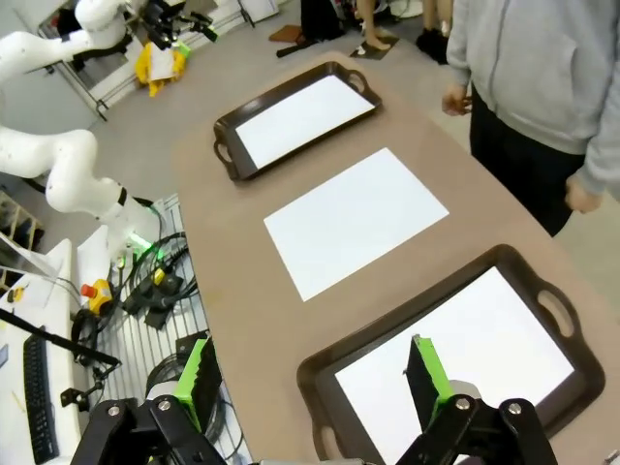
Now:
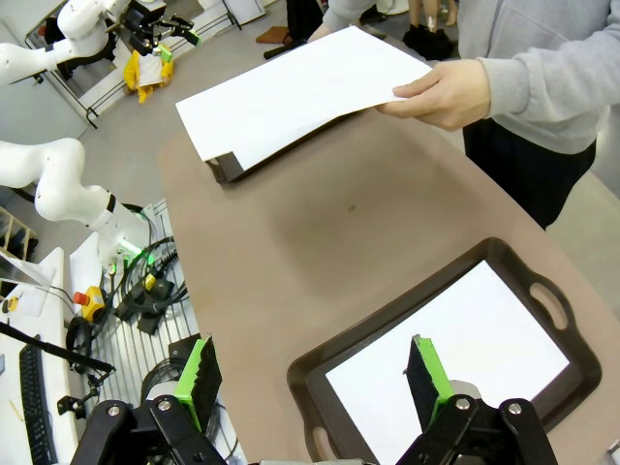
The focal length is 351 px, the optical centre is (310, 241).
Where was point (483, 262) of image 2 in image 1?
[493, 268]
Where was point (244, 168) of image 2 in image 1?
[258, 166]
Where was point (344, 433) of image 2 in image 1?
[351, 433]
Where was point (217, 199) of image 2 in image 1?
[230, 196]
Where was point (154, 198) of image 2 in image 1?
[164, 192]
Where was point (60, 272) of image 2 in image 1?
[67, 264]
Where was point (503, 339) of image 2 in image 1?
[510, 345]
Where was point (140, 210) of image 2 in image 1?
[151, 204]
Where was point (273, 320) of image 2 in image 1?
[284, 319]
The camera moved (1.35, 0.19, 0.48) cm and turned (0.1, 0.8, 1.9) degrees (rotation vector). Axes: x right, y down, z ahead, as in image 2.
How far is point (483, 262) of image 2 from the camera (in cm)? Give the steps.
Match in image 1: (493, 268)
Lens distortion: too large to triangulate
Depth by eye ≈ 49.9 cm
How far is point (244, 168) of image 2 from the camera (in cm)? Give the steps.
Match in image 1: (258, 166)
Lens distortion: small
Without the rotation = (258, 166) rotated by (-0.1, -0.8, -1.9) degrees = (251, 168)
Disparity in x = 251 − 244 = 7 px, too small to triangulate
Depth by eye ≈ 78.3 cm
